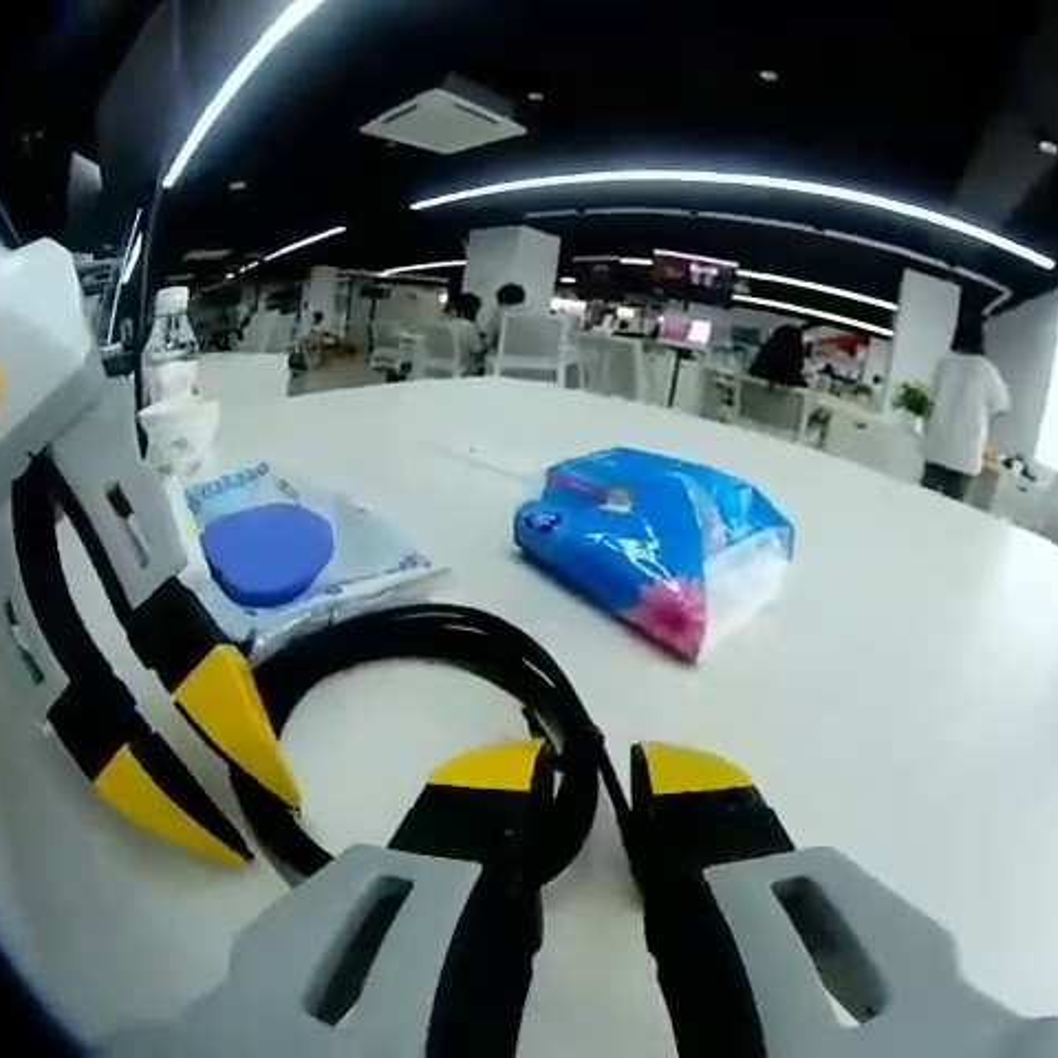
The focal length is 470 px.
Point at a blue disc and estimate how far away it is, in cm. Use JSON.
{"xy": [287, 554], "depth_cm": 21.2}
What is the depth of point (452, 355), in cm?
326.3
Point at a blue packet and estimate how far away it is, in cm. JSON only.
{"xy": [657, 541], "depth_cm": 22.8}
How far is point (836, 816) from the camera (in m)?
0.131
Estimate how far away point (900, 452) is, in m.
2.349
